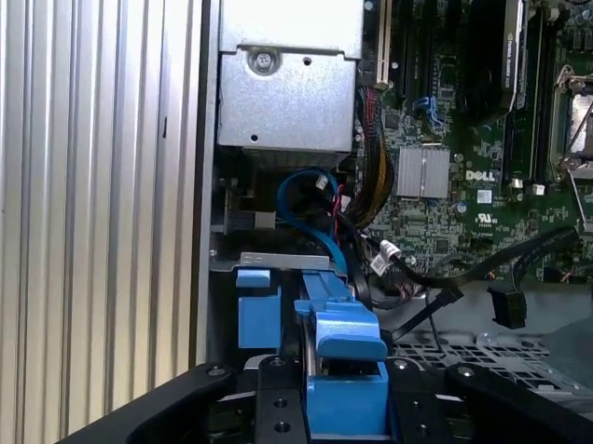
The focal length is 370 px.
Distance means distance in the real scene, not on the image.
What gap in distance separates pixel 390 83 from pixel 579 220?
21.0cm

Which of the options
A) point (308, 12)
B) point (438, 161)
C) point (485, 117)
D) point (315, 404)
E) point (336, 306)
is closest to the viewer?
point (315, 404)

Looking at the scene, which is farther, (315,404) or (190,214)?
(190,214)

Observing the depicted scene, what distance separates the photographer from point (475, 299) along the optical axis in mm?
340

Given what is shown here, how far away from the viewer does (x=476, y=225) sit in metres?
0.324

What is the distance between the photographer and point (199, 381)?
0.330ft

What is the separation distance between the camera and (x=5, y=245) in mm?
326

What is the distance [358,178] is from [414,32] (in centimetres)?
13.4

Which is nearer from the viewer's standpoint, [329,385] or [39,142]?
[329,385]

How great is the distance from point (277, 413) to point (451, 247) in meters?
0.280

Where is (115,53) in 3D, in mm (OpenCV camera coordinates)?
(-162, -151, 327)

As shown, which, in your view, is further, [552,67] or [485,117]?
[552,67]

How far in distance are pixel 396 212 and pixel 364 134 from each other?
3.91 inches

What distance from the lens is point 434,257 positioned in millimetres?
324

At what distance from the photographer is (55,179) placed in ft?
1.069

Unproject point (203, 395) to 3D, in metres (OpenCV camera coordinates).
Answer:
(-0.025, 0.046, 0.097)

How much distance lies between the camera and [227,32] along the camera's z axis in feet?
0.545

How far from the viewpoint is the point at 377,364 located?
0.108 metres

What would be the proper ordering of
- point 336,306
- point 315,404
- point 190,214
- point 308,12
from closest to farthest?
point 315,404 < point 336,306 < point 308,12 < point 190,214

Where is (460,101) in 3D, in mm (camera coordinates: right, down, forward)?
(141, -104, 317)

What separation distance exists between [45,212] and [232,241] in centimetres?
21.7

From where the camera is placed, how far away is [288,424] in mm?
80

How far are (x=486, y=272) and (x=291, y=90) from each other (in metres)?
0.144
